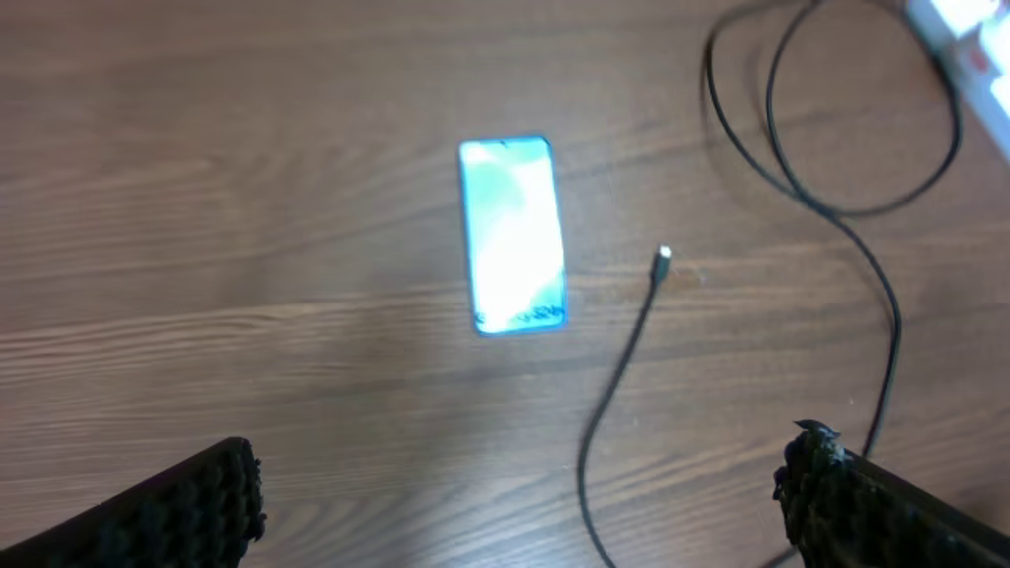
<question>Actual length of the phone, please.
(A) 12.6 in
(B) 6.2 in</question>
<answer>(B)</answer>
<question>Planning a pinch grasp on the phone: how wide is it?
(A) 2.0 in
(B) 4.9 in
(C) 7.8 in
(D) 3.1 in</question>
<answer>(D)</answer>
<question>How far does the phone lie from the point of view of this shot?
(A) 16.6 in
(B) 8.3 in
(C) 4.2 in
(D) 33.0 in</question>
<answer>(A)</answer>
